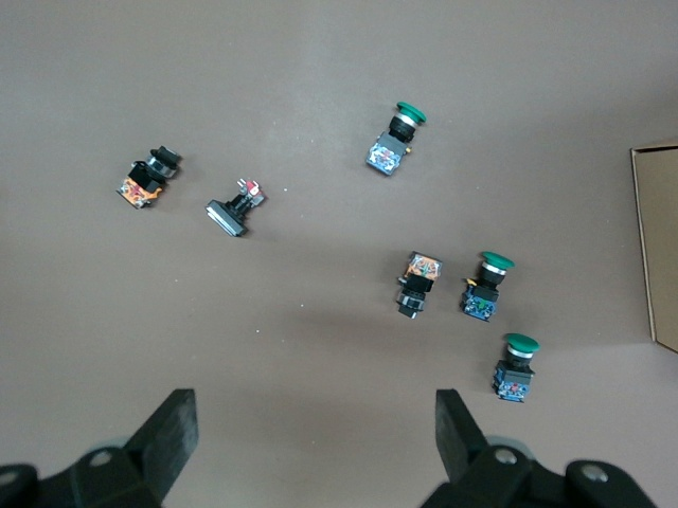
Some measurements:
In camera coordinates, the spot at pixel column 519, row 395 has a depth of 49.9cm.
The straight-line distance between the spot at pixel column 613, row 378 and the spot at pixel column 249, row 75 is 58.9cm.
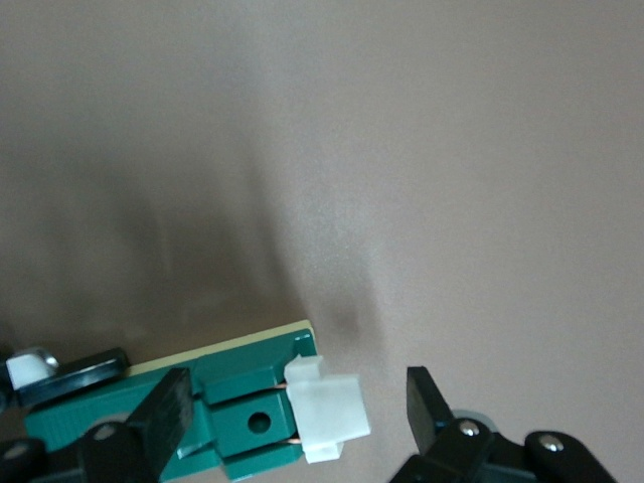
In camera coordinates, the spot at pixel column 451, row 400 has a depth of 21.2cm.
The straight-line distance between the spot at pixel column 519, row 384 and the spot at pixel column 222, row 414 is 16.5cm.
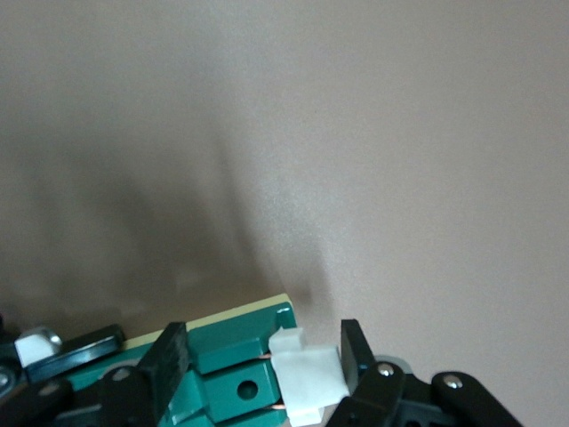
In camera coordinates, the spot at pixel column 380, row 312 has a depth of 20.2cm.
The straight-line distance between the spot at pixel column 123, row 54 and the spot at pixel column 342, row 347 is 17.5cm.
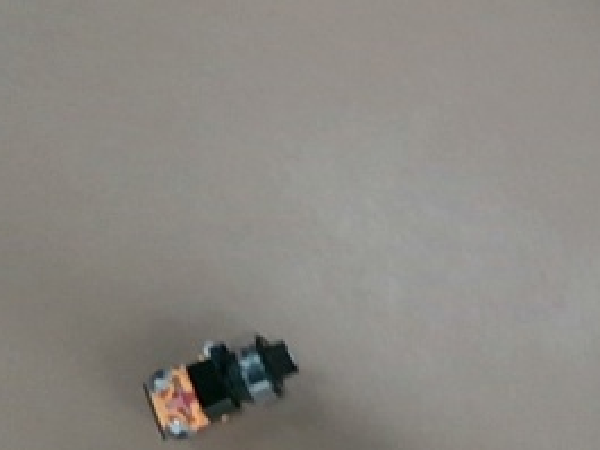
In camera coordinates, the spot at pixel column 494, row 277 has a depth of 48.9cm.
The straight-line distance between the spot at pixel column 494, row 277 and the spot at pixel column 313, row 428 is 13.1cm.
